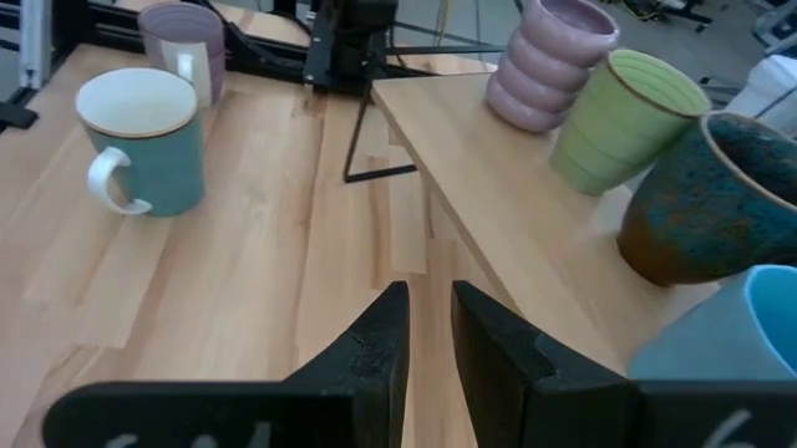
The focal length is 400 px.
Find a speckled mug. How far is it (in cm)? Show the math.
Pixel: (710, 222)
Edge pixels: (706, 115), (706, 280)
Size in pixels = 280 − 115 = 165 px
Actual size ≈ 11.4 cm
Distance from the camera = focal length × actual size / size in pixels = 400 × 11.4 / 165 = 27.6 cm
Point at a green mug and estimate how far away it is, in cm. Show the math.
Pixel: (137, 103)
Edge pixels: (131, 67), (153, 215)
Size in pixels = √((153 − 131)² + (215 − 67)²) = 150 px
Actual size ≈ 13.9 cm
Distance from the camera = focal length × actual size / size in pixels = 400 × 13.9 / 150 = 37.1 cm
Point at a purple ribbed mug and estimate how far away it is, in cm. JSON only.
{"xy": [181, 26], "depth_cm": 45.6}
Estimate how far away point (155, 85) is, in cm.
36.0
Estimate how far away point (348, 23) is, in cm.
52.6
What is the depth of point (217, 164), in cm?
47.4
